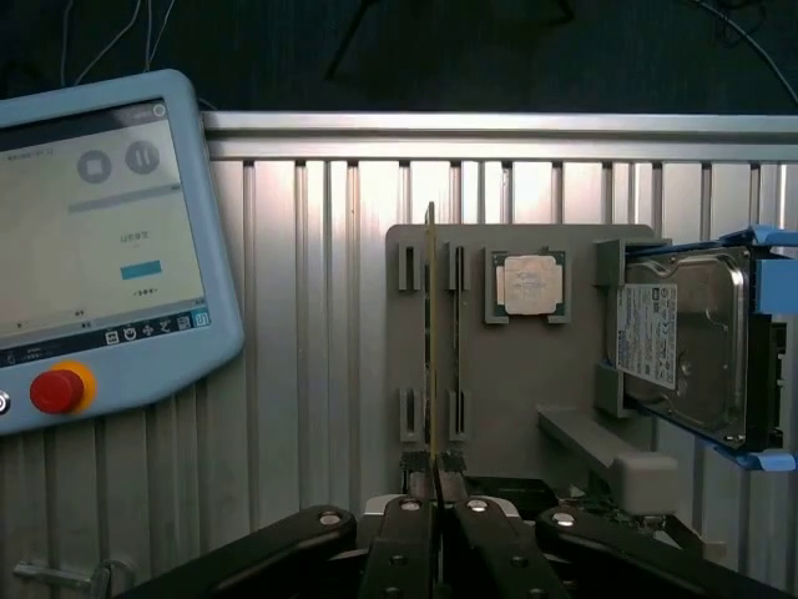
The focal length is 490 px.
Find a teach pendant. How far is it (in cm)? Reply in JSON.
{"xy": [101, 250], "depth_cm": 34.6}
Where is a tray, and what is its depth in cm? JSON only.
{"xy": [499, 413], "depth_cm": 38.1}
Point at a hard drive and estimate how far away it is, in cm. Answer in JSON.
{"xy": [686, 343], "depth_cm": 27.4}
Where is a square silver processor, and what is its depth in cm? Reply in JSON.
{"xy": [530, 285], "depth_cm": 36.4}
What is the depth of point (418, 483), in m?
0.126
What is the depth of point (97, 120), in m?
0.344
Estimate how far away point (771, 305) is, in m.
0.227
